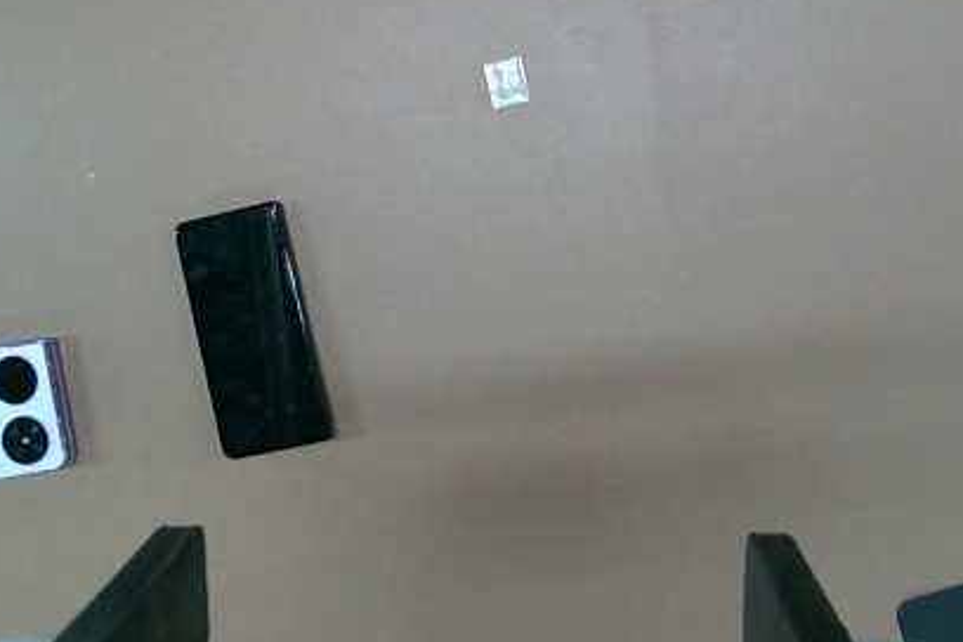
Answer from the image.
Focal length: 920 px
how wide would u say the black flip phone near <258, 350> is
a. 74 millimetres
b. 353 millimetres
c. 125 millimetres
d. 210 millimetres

a. 74 millimetres

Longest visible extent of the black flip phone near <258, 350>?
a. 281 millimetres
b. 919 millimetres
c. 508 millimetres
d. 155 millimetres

d. 155 millimetres

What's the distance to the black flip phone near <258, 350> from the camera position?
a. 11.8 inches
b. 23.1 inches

b. 23.1 inches

